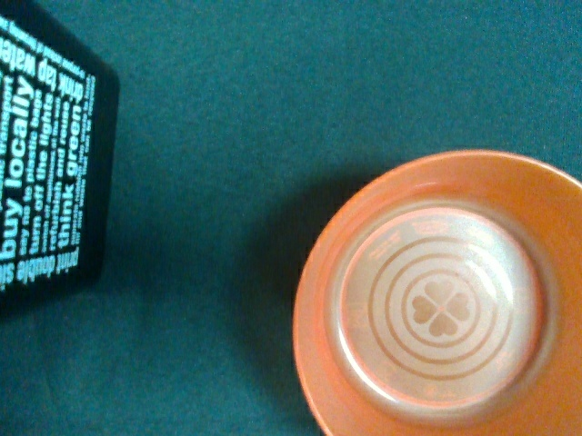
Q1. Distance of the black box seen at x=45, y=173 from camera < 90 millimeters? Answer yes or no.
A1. no

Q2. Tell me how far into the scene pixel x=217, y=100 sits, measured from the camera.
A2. Looking through the camera, pixel x=217, y=100 is about 231 millimeters away.

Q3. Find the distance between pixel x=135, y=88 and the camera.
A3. The camera sees pixel x=135, y=88 at a depth of 232 millimeters.

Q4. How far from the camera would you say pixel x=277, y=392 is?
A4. Measured from the camera, pixel x=277, y=392 is 231 millimeters away.

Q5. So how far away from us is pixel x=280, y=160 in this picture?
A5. Pixel x=280, y=160 is at a depth of 231 millimeters.

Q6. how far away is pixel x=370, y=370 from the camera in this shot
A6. Seen from the camera, pixel x=370, y=370 lies at a depth of 229 millimeters.

